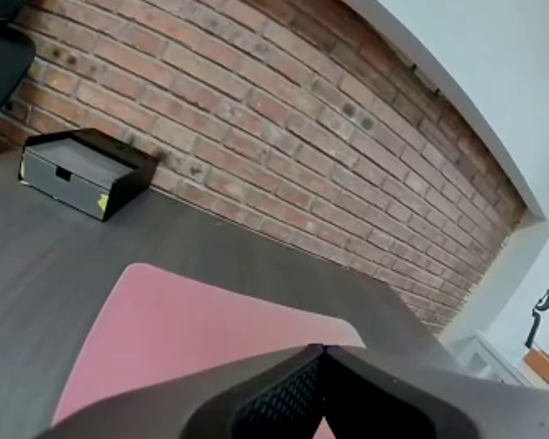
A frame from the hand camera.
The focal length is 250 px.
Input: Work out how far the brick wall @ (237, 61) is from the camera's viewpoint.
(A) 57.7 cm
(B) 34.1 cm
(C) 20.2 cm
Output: A
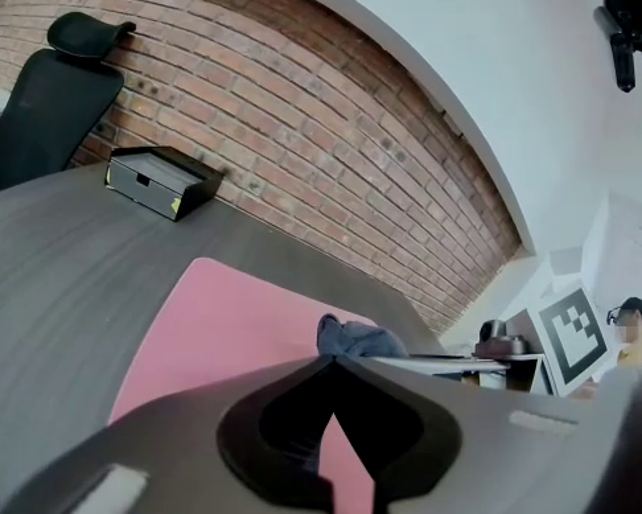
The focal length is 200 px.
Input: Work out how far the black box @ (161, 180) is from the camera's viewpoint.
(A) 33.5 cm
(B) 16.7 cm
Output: A
